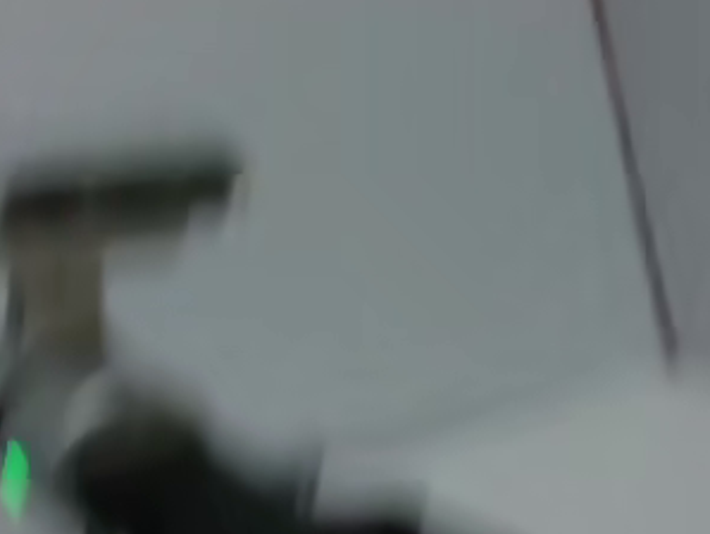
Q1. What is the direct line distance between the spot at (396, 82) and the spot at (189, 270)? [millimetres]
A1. Roughly 175 mm

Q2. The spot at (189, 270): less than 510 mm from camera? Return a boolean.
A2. False

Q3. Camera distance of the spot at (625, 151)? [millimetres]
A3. Roughly 951 mm

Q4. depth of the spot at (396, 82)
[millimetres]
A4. Roughly 907 mm

